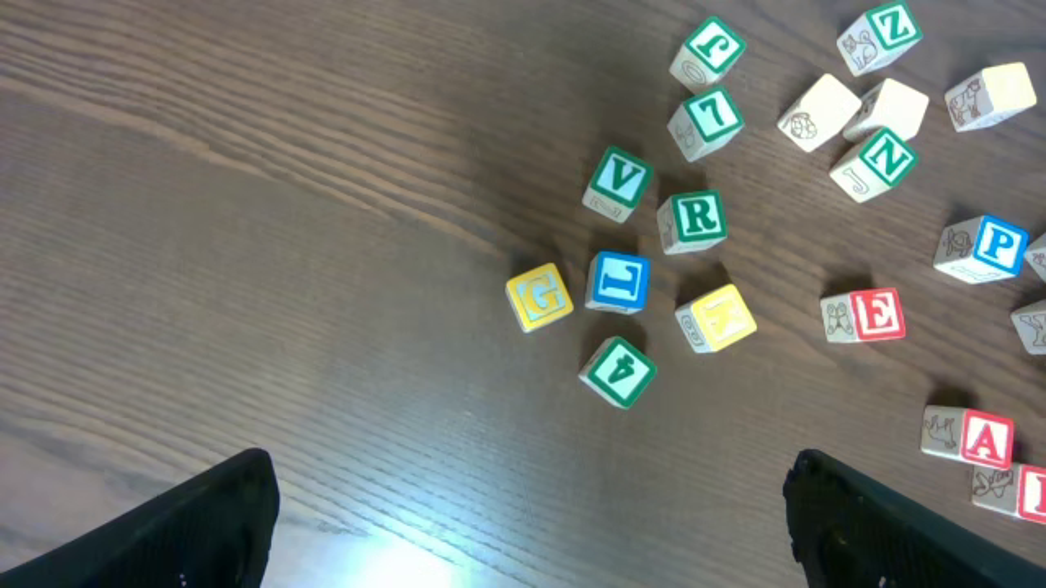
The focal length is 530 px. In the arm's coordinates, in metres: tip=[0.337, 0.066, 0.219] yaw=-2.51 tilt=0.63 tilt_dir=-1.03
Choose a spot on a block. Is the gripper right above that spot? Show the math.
Block: pixel (992, 97)
Where the gripper would land: (499, 416)
Error right in the image: about 0.306 m
Error up in the image: about 0.200 m
Image right, in the arm's axes = (cos(yaw), sin(yaw)) = (cos(-2.51), sin(-2.51)) = (-0.807, -0.590)
Image up, in the arm's axes = (-sin(yaw), cos(yaw)) = (0.590, -0.807)
Move = error right * image right + error up * image up = 0.306 * (-0.807, -0.590) + 0.200 * (0.590, -0.807) = (-0.129, -0.342) m
Goal = tip + move = (0.337, 0.066) + (-0.129, -0.342) = (0.208, -0.276) m
Length of the move = sqrt((-0.129)^2 + (-0.342)^2) = 0.366 m
Lined up (within 0.02 m)? 0.366 >= 0.02, so no
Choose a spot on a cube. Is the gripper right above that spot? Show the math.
Cube: pixel (618, 373)
Where the gripper would land: (499, 416)
Error right in the image: about 0.066 m
Error up in the image: about 0.025 m
Image right, in the arm's axes = (cos(yaw), sin(yaw)) = (cos(-2.51), sin(-2.51)) = (-0.807, -0.590)
Image up, in the arm's axes = (-sin(yaw), cos(yaw)) = (0.590, -0.807)
Move = error right * image right + error up * image up = 0.066 * (-0.807, -0.590) + 0.025 * (0.590, -0.807) = (-0.039, -0.059) m
Goal = tip + move = (0.337, 0.066) + (-0.039, -0.059) = (0.298, 0.007) m
Length of the move = sqrt((-0.039)^2 + (-0.059)^2) = 0.071 m
Lined up (within 0.02 m)? 0.071 >= 0.02, so no
